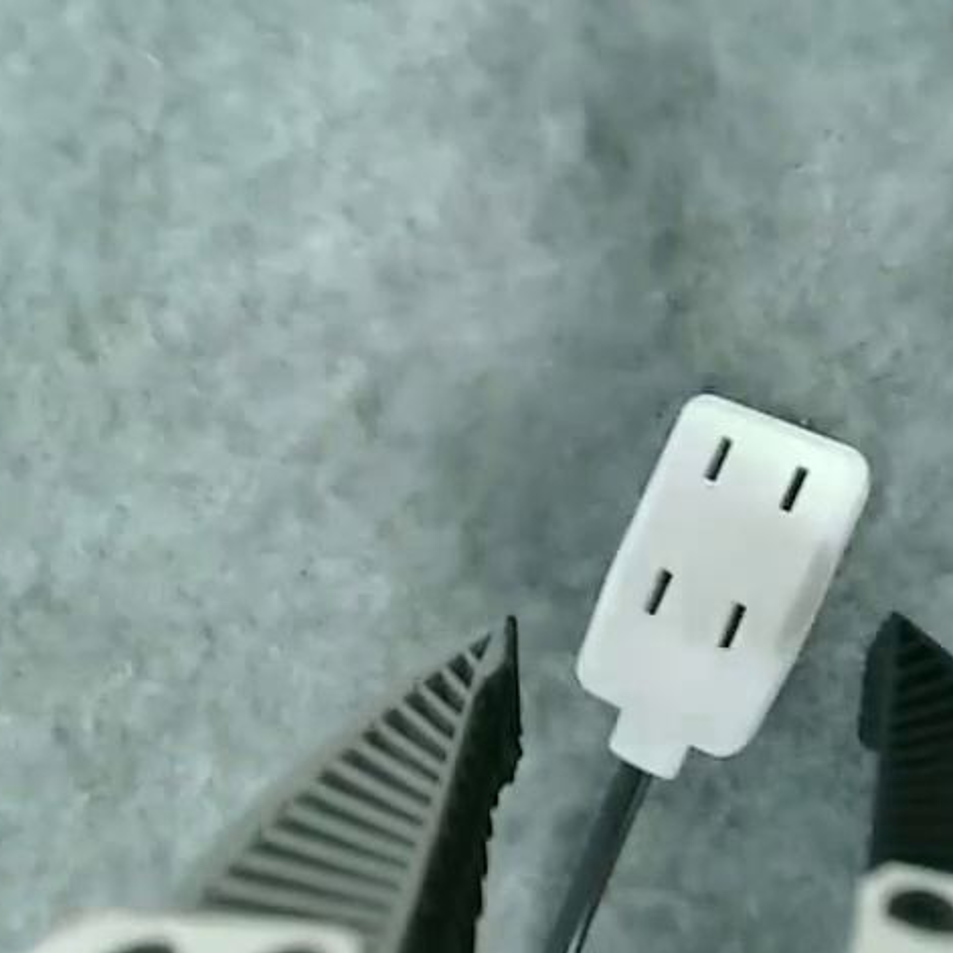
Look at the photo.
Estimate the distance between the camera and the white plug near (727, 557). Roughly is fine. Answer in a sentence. The white plug near (727, 557) lies at roughly 14 cm from the camera.
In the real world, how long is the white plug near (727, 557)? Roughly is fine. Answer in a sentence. Tip to tip, the white plug near (727, 557) measures about 6 cm.
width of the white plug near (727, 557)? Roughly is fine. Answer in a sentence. The real-world width of the white plug near (727, 557) is close to 3 cm.
